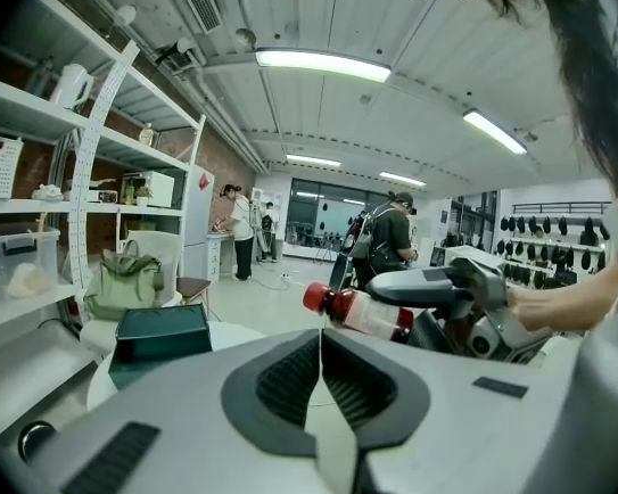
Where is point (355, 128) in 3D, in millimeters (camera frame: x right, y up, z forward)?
(808, 2125, 2620)

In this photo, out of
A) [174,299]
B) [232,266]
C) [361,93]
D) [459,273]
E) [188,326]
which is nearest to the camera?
[459,273]

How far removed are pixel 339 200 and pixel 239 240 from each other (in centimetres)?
271.5

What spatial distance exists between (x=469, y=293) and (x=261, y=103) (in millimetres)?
3261

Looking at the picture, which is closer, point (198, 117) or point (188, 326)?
point (188, 326)

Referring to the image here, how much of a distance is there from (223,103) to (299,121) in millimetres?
1344

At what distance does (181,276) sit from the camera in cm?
143.3

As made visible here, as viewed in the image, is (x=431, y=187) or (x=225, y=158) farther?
(x=431, y=187)

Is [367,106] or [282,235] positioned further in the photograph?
[282,235]

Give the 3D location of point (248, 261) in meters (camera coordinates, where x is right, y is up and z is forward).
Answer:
(-1.010, -0.238, 2.795)

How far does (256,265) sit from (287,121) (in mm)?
2983

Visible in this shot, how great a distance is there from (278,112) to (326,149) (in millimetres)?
1253

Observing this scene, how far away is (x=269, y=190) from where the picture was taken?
440.1cm

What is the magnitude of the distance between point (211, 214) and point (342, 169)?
3308mm

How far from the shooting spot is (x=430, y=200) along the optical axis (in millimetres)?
4036

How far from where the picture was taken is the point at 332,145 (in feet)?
10.672

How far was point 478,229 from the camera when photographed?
3.650m

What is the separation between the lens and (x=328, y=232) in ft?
14.196

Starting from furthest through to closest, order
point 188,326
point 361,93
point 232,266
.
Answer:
1. point 232,266
2. point 361,93
3. point 188,326

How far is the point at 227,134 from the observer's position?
262.7cm

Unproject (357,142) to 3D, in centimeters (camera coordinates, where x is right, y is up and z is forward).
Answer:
(99.0, 215.9, 313.1)

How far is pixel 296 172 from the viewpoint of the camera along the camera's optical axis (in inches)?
167.72

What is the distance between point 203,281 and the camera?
144.7 cm
